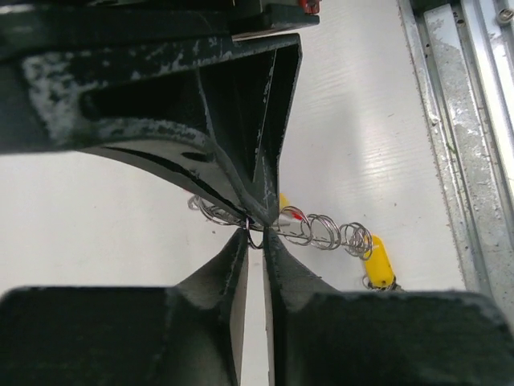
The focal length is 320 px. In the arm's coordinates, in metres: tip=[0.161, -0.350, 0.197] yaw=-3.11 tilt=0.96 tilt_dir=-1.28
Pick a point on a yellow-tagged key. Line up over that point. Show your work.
Yellow-tagged key: pixel (377, 265)
Going straight down, the gripper lands at: (321, 221)
Offset right in the image ≈ 0.053 m
Offset up in the image ≈ -0.041 m
Image right, in the arm's axes = (cos(yaw), sin(yaw)) = (cos(-3.11), sin(-3.11)) = (-1.000, -0.032)
Image up, in the arm's axes = (-sin(yaw), cos(yaw)) = (0.032, -1.000)
Move = offset right · image right + offset up · image up = 0.053 · (-1.000, -0.032) + (-0.041) · (0.032, -1.000) = (-0.054, 0.039) m
Goal = tip + move = (0.161, -0.350) + (-0.054, 0.039) = (0.107, -0.311) m
Distance to move = √((-0.054)² + 0.039²) = 0.067 m
Lined up before moving (within 0.02 m)? 0.067 ≥ 0.02, so no
